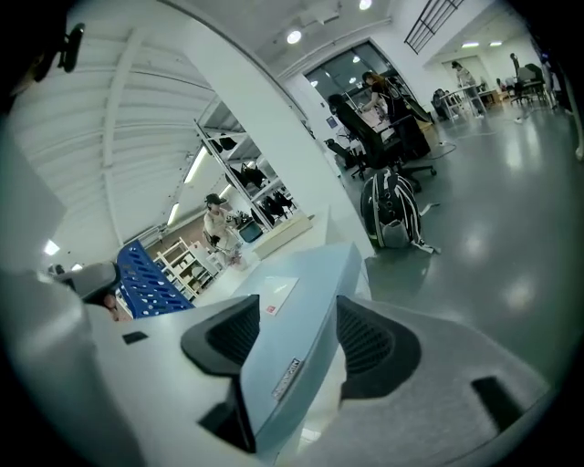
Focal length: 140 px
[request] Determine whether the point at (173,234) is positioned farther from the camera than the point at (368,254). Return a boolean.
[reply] true
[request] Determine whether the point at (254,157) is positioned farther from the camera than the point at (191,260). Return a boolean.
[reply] false
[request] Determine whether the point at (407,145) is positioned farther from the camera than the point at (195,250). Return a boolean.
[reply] false
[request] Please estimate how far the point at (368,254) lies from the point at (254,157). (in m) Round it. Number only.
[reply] 1.5
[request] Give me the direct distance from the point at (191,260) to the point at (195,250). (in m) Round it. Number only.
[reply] 0.4
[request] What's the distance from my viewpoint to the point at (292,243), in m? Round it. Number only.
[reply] 0.4
